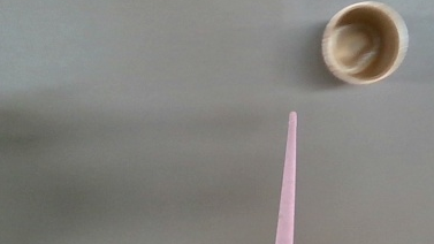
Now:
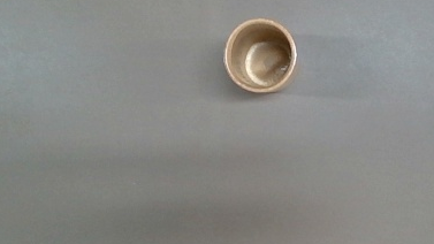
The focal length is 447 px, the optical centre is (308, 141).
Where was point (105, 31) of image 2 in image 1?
[171, 20]
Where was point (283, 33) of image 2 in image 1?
[388, 17]
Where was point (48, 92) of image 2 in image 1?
[113, 89]
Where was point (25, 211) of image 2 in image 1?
[96, 216]
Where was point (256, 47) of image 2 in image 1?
[339, 31]
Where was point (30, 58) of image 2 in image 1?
[91, 53]
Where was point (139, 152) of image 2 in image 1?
[214, 149]
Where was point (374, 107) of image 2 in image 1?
out of view
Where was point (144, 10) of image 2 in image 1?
out of view
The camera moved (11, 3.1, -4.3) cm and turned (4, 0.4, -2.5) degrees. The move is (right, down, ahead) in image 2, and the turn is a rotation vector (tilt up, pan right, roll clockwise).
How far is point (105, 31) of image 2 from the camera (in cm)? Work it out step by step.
Match in image 1: (171, 20)
Lens distortion: small
With the camera's turn undone = (171, 20) rotated by (-4, -0.4, 2.5) degrees = (175, 47)
Shift in x = 175 − 105 = 70 px
Pixels from centre = 175 − 308 = -133 px
Depth = (focal length × move right − pixels from centre × move ahead) ÷ shift = (447 × 11 − (-133) × (-4.3)) ÷ 70 = (4917 − 571.9) ÷ 70 = 4345.1 ÷ 70 = 62.1 cm
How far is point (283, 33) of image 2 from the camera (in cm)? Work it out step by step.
Match in image 1: (388, 17)
Lens distortion: small
With the camera's turn undone = (388, 17) rotated by (-4, -0.4, 2.5) degrees = (388, 54)
Shift in x = 388 − 283 = 105 px
Pixels from centre = 388 − 308 = 80 px
Depth = (focal length × move right − pixels from centre × move ahead) ÷ shift = (447 × 11 − 80 × (-4.3)) ÷ 105 = (4917 − (-344)) ÷ 105 = 5261 ÷ 105 = 50.1 cm
